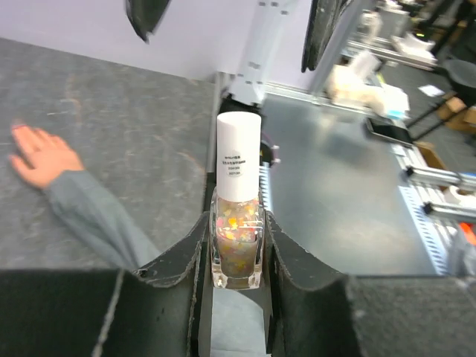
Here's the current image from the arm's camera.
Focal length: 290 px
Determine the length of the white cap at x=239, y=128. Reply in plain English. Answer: Along its longest axis, the white cap at x=239, y=128 measures 3.2 cm.
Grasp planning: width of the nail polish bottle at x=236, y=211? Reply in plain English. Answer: The span of the nail polish bottle at x=236, y=211 from edge to edge is 1.9 cm.
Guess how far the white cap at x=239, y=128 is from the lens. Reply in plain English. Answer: The distance from the camera to the white cap at x=239, y=128 is 9.5 cm.
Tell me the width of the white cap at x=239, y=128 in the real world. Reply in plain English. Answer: From the image, the width of the white cap at x=239, y=128 is estimated at 1.5 cm.
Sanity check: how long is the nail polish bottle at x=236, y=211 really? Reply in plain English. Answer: Lengthwise, the nail polish bottle at x=236, y=211 comes in at around 6.8 cm.
